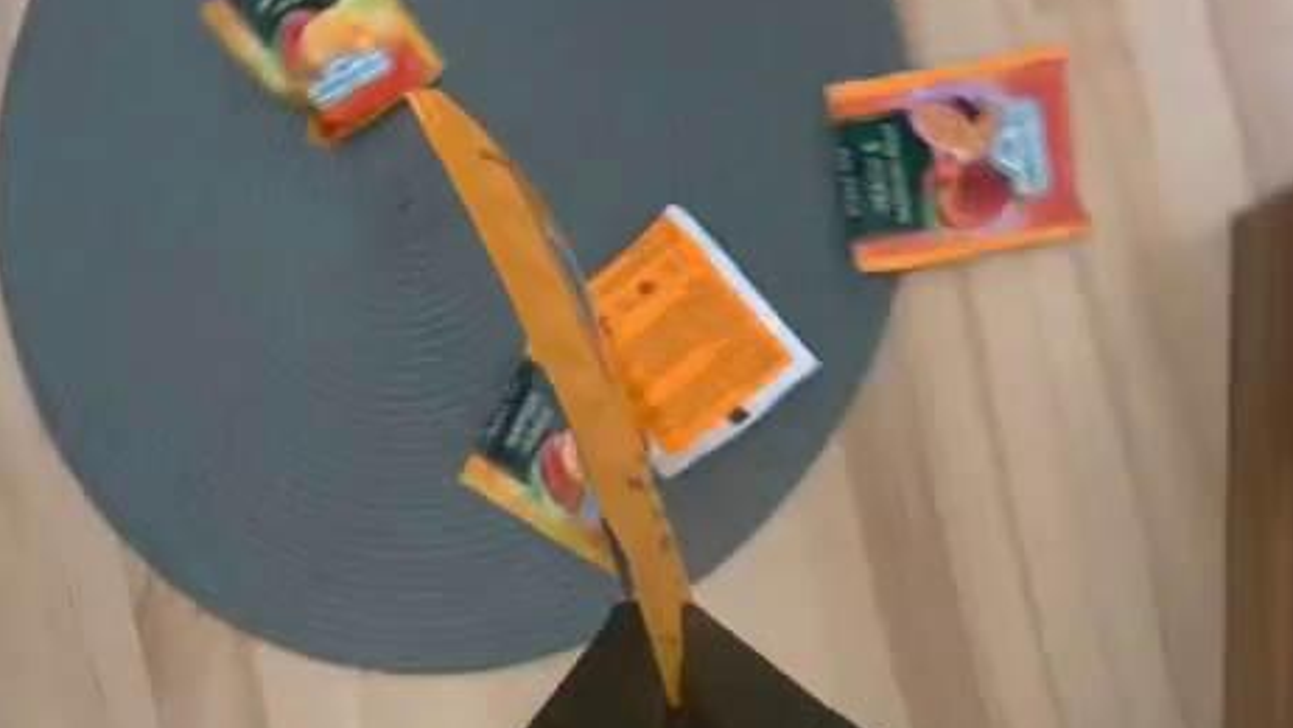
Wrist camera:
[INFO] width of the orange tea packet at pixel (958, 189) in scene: 7.5cm
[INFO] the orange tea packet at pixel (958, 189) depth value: 30.5cm
